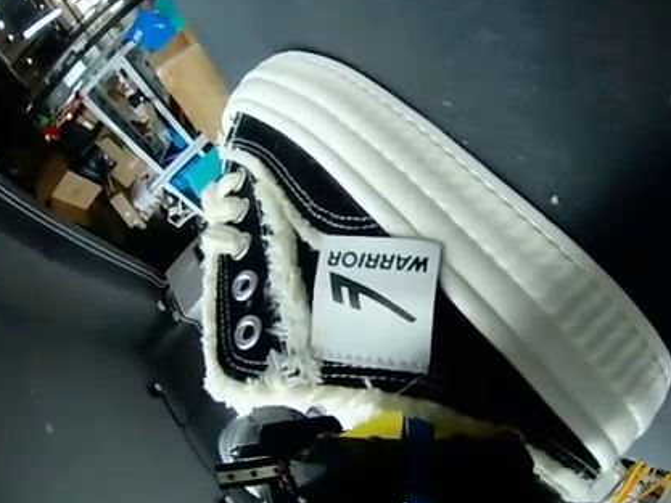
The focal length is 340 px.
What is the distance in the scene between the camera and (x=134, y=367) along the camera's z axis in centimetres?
254.9

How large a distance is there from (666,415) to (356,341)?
120 mm

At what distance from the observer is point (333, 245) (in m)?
0.098

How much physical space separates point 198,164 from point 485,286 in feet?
1.941

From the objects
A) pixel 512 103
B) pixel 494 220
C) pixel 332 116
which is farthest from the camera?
pixel 332 116

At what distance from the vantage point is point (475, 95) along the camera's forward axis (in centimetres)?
6.8

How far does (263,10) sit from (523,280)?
16.4 cm

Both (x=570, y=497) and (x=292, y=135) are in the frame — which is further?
(x=292, y=135)

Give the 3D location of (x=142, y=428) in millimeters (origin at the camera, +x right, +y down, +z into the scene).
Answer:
(-1654, 1338, 2143)

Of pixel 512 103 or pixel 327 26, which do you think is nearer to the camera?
pixel 512 103

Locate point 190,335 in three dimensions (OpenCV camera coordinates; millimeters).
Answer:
(-1445, 769, 3026)

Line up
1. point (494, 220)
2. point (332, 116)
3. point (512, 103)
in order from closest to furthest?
point (512, 103) < point (494, 220) < point (332, 116)

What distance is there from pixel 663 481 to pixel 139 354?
476.0 centimetres

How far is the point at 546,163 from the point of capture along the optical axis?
0.063 meters

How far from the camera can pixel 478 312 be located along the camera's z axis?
0.078m

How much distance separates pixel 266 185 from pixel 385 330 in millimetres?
71

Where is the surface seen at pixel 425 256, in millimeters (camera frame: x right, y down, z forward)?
(23, 1, 85)

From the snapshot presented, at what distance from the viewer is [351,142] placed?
0.342 feet

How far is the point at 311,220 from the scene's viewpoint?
111mm

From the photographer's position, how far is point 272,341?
3.99 inches

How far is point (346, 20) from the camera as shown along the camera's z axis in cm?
8.8

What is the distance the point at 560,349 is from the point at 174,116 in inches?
105.96

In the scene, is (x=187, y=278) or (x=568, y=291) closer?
(x=568, y=291)
